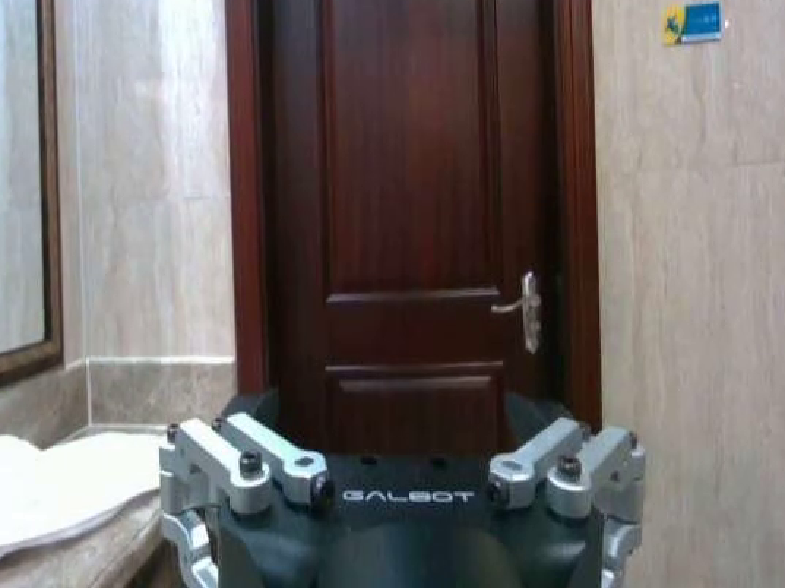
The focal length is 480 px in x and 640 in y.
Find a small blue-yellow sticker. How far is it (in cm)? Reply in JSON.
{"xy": [695, 22], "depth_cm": 105.2}
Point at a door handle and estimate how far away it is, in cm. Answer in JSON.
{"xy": [529, 303], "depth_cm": 116.1}
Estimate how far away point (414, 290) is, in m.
1.201
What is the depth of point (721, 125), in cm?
104.5
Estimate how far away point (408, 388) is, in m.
1.203
